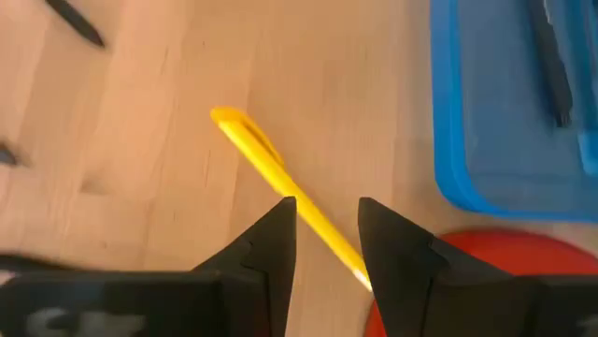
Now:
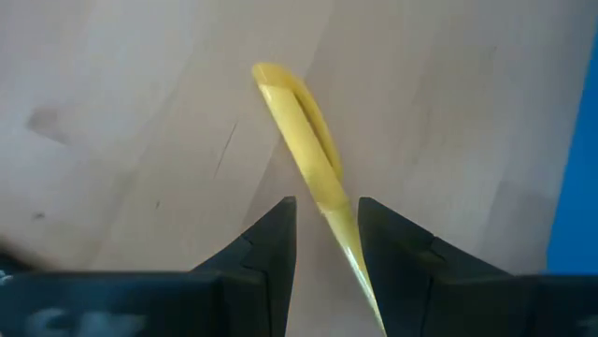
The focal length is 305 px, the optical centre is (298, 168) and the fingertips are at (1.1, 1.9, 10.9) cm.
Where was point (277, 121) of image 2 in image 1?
[238, 146]
